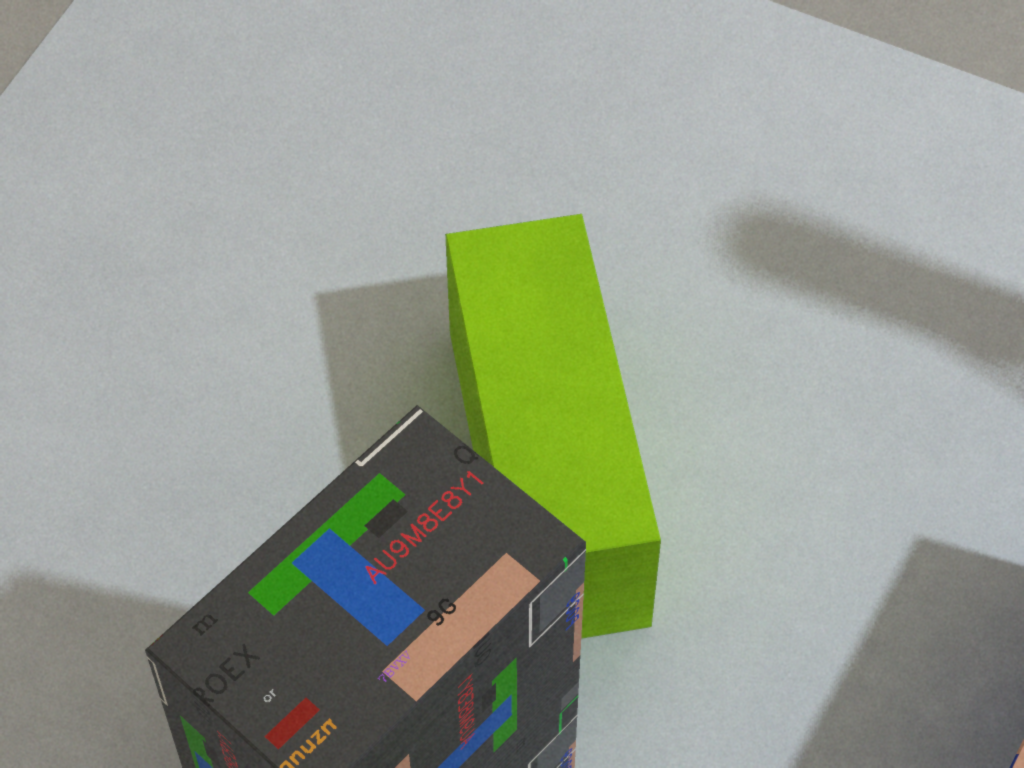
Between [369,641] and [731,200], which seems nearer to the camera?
[369,641]

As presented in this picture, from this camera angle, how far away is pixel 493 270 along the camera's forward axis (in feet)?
2.56

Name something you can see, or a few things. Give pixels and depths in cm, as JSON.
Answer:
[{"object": "block", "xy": [555, 401], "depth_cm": 75.2}]

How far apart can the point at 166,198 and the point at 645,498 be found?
0.797 ft

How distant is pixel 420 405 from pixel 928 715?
205 millimetres

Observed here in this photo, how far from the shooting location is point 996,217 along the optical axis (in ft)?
2.84

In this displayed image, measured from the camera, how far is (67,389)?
2.717 ft

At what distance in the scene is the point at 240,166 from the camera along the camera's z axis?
879 millimetres

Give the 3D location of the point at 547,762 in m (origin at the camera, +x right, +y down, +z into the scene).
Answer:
(0.011, 0.115, 0.713)

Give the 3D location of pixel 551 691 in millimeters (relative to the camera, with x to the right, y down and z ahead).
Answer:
(11, 88, 670)

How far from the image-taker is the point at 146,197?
2.861 ft

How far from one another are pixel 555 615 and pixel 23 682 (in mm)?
224

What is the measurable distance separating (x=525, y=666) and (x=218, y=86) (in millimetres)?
345

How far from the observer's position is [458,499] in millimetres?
617

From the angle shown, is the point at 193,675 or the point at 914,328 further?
the point at 914,328

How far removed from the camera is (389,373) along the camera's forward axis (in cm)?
83.1

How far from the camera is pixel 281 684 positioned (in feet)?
1.94

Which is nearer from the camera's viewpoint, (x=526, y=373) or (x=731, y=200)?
(x=526, y=373)
